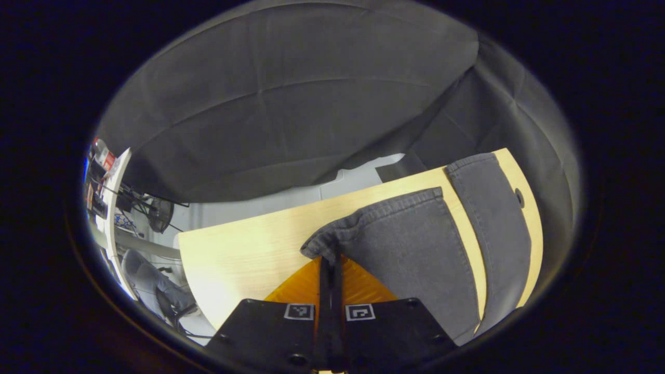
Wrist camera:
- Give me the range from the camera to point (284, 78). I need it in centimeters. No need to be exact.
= 42
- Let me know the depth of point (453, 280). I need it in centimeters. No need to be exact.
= 15
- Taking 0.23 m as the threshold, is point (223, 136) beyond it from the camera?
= yes
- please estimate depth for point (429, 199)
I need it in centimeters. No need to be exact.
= 21
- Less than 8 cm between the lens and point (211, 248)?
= no
